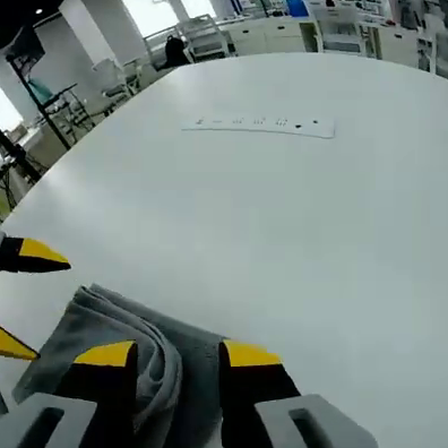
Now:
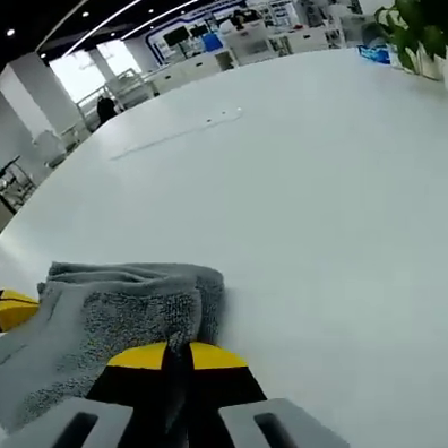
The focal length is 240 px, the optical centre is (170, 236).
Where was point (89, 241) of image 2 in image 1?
[144, 237]
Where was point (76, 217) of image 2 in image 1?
[132, 195]
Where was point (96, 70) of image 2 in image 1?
[169, 7]
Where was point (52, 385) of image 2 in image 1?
hidden
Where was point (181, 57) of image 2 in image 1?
[261, 12]
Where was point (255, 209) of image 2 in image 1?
[316, 282]
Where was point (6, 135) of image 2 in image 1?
[63, 60]
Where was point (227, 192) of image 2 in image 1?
[297, 246]
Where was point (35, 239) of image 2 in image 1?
[84, 201]
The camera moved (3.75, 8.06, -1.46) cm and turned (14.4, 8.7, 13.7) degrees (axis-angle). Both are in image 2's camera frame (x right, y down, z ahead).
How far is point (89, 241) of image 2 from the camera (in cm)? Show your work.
In image 1: (144, 237)
Lens distortion: small
With the camera's turn undone = (144, 237) rotated by (-14.4, -8.7, -13.7) degrees = (113, 310)
Shift in y = 310 − 241 = 69 px
Pixels from centre = 310 − 236 = 74 px
Depth = (focal length × move down − pixels from centre × move ahead) ÷ shift = (240 × 8.06 − 74 × (-1.46)) ÷ 69 = (1934.4 − (-108.04)) ÷ 69 = 2042.44 ÷ 69 = 29.6 cm
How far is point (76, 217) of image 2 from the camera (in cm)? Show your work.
In image 1: (132, 195)
Lens distortion: too large to triangulate
Depth by eye ≈ 37.5 cm
